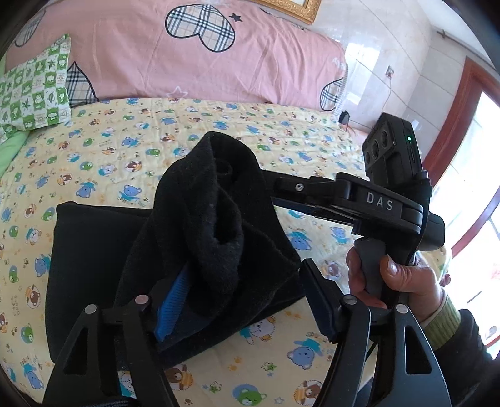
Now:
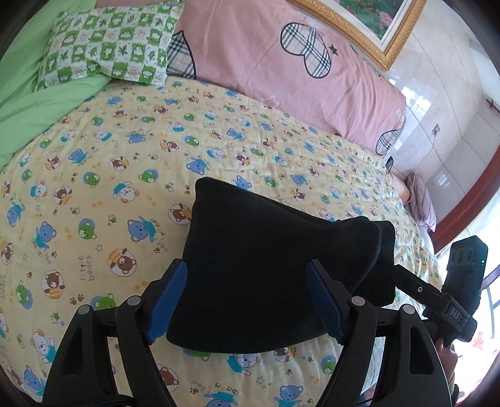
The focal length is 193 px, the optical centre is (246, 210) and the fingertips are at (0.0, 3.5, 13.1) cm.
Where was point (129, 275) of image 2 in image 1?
[36, 306]
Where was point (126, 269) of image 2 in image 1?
[35, 301]
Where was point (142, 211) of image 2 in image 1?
[43, 249]
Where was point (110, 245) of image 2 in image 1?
[25, 284]
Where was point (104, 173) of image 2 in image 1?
[20, 223]
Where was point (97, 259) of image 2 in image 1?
[20, 297]
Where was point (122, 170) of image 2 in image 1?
[32, 216]
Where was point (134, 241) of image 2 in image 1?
[38, 277]
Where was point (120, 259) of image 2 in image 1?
[31, 294]
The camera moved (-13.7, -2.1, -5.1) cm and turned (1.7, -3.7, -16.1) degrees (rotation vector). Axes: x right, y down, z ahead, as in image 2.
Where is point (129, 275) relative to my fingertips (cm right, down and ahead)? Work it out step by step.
Match in image 1: (36, 306)
Lens distortion: too large to triangulate
Estimated depth ≈ 15.9 cm
Right of the camera ≈ -11.6 cm
Down from the camera ≈ 6.4 cm
Offset = (right, down, depth) − fingertips = (-11.6, 6.4, 15.9) − (0.0, 3.5, 13.1) = (-11.6, 2.9, 2.8) cm
Between the fingers? no
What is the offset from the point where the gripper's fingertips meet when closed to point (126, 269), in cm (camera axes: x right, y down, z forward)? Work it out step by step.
Match in image 1: (35, 301)
Lens distortion: too large to triangulate
Estimated depth ≈ 16.1 cm
Right of the camera ≈ -12.0 cm
Down from the camera ≈ 5.9 cm
Offset = (right, down, depth) − fingertips = (-12.0, 5.9, 16.1) − (0.0, 3.5, 13.1) = (-12.0, 2.4, 3.0) cm
Between the fingers? no
